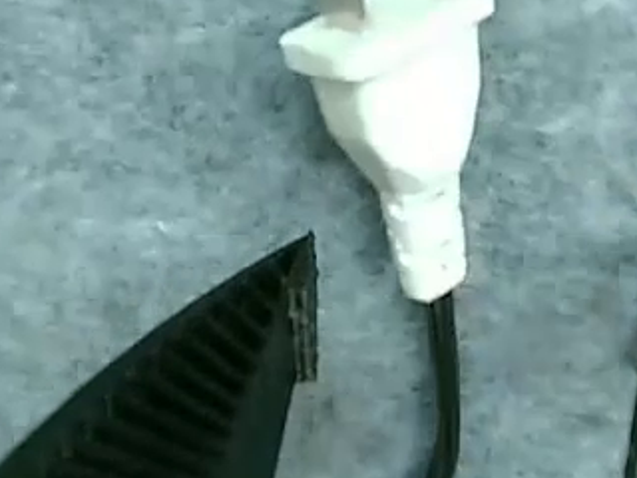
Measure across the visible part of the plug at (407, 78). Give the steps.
Real size ≈ 2.3 cm
Endpoints: (288, 65), (478, 86)
Apparent size = √((478 − 288)² + (86 − 65)²) = 191 px
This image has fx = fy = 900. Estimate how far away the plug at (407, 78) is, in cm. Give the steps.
Depth = focal length × real size / apparent size = 900 × 2.3 / 191 = 10.8 cm
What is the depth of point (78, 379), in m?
0.132
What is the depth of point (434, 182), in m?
0.109
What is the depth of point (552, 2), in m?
0.112
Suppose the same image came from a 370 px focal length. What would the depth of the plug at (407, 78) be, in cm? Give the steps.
Depth = focal length × real size / apparent size = 370 × 2.3 / 191 = 4.5 cm
